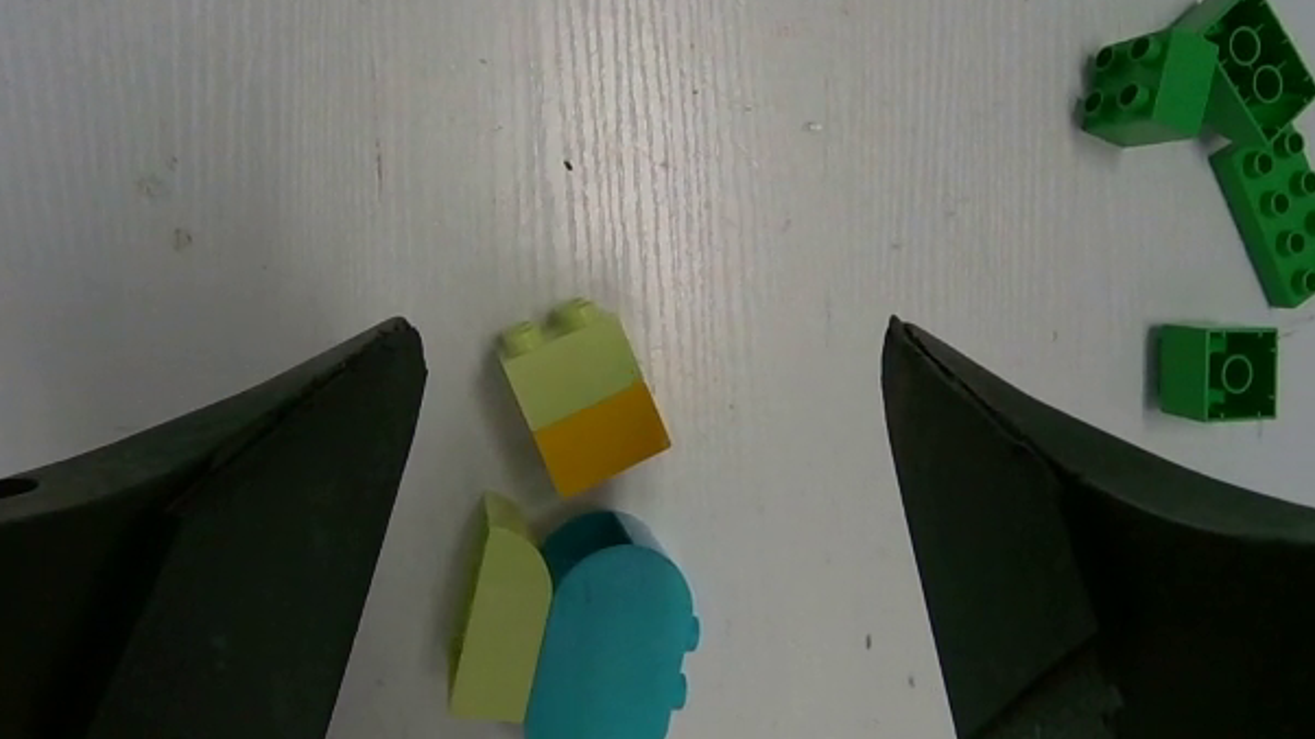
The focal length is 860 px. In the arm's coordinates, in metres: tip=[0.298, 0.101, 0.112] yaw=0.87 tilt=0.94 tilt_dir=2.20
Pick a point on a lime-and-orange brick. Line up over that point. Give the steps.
Lime-and-orange brick: at (586, 403)
Spot straight below the gripper: (572, 313)
Offset right in the picture ~ 0.003 m
Offset up in the picture ~ -0.022 m
Picture right, in the arm's axes = (cos(yaw), sin(yaw)) = (cos(0.87), sin(0.87)) = (0.645, 0.764)
Picture up, in the arm's axes = (-sin(yaw), cos(yaw)) = (-0.764, 0.645)
Move = offset right * picture right + offset up * picture up = 0.003 * (0.645, 0.764) + (-0.022) * (-0.764, 0.645) = (0.019, -0.012) m
Goal = tip + move = (0.298, 0.101) + (0.019, -0.012) = (0.317, 0.089) m
Length of the move = sqrt(0.019**2 + (-0.012)**2) = 0.022 m
Already lined up (within 0.02 m)? 0.022 >= 0.02, so no
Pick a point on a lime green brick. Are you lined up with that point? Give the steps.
Lime green brick: at (566, 364)
Spot straight below the gripper: (572, 313)
Offset right in the picture ~ -0.002 m
Offset up in the picture ~ -0.013 m
Picture right, in the arm's axes = (cos(yaw), sin(yaw)) = (cos(0.87), sin(0.87)) = (0.645, 0.764)
Picture up, in the arm's axes = (-sin(yaw), cos(yaw)) = (-0.764, 0.645)
Move = offset right * picture right + offset up * picture up = -0.002 * (0.645, 0.764) + (-0.013) * (-0.764, 0.645) = (0.009, -0.010) m
Goal = tip + move = (0.298, 0.101) + (0.009, -0.010) = (0.307, 0.091) m
Length of the move = sqrt(0.009**2 + (-0.010)**2) = 0.013 m
Lined up (within 0.02 m)? 0.013 < 0.02, so yes
